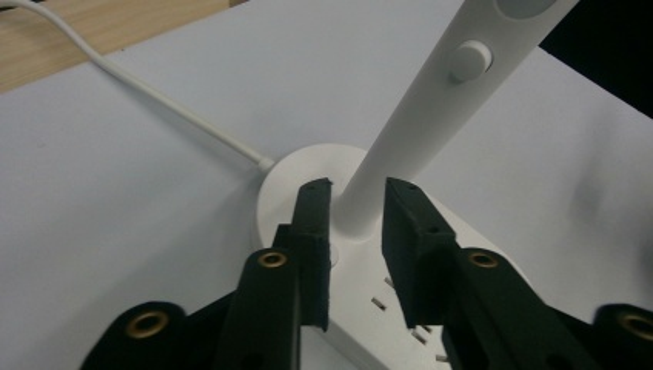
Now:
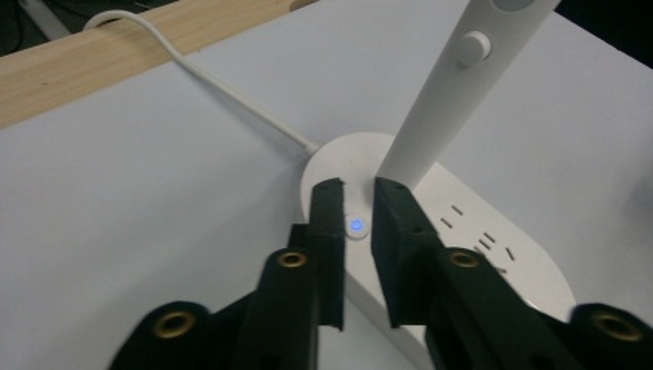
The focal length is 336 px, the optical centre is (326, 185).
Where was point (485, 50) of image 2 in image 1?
[487, 62]
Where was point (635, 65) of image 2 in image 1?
[561, 71]
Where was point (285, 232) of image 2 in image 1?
[240, 261]
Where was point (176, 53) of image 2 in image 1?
[93, 52]
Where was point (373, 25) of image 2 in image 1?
[322, 25]
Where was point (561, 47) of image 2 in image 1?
hidden
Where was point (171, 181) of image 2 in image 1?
[94, 210]
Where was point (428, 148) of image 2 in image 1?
[407, 169]
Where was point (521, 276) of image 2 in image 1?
hidden
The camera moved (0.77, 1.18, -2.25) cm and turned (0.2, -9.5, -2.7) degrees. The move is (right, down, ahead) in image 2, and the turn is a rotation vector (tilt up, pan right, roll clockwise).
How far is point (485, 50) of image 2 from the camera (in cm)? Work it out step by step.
In image 1: (487, 62)
Lens distortion: small
Without the rotation = (487, 62) rotated by (-0.2, 9.5, 2.7) degrees = (568, 61)
Disparity in x = 568 − 485 = 83 px
Pixels from centre = 568 − 326 = 242 px
Depth = (focal length × move right − pixels from centre × move ahead) ÷ disparity = (336 × 0.77 − 242 × (-2.25)) ÷ 83 = (258.72 − (-544.5)) ÷ 83 = 803.22 ÷ 83 = 9.7 cm
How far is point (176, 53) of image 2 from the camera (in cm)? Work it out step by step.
In image 1: (93, 52)
Lens distortion: small
Without the rotation = (93, 52) rotated by (-0.2, 9.5, 2.7) degrees = (173, 57)
Disparity in y = 57 − 53 = 4 px, too small to triangulate
Estimated depth ≈ 26.9 cm
